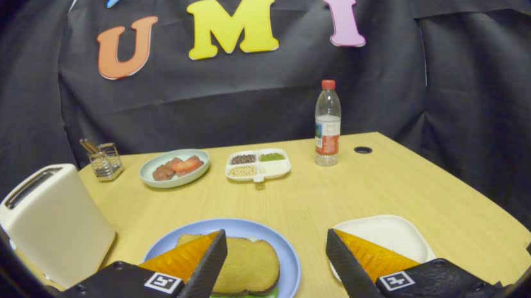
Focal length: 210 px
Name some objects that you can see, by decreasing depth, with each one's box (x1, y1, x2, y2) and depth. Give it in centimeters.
1. white divided tray: [226, 149, 291, 183], 48.3 cm
2. plastic bottle: [314, 80, 342, 166], 48.0 cm
3. white plate: [139, 149, 210, 188], 47.6 cm
4. white plate: [334, 215, 436, 264], 25.3 cm
5. bread slice: [177, 234, 279, 296], 18.5 cm

